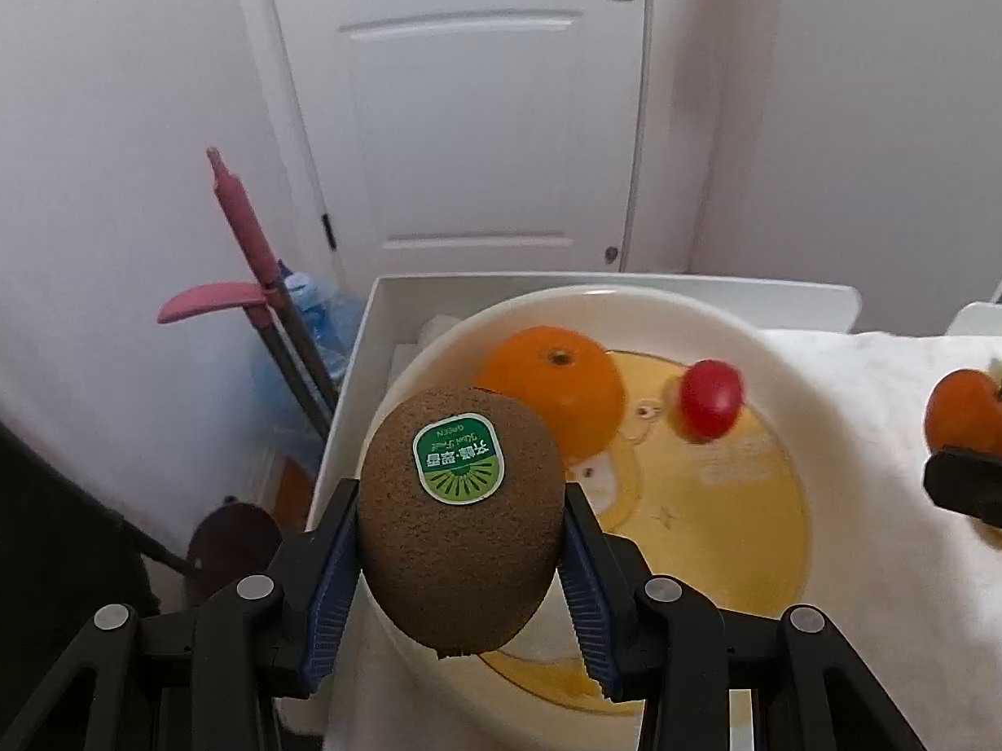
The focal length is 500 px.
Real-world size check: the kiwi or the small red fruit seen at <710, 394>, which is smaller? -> The small red fruit.
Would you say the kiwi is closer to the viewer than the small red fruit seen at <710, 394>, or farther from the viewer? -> Closer.
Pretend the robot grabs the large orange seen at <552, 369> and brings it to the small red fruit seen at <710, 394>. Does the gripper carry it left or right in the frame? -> Right.
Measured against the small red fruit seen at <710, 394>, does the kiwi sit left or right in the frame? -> Left.
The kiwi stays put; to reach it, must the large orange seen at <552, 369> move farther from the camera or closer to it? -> Closer.
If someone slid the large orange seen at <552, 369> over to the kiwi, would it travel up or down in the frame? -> Down.
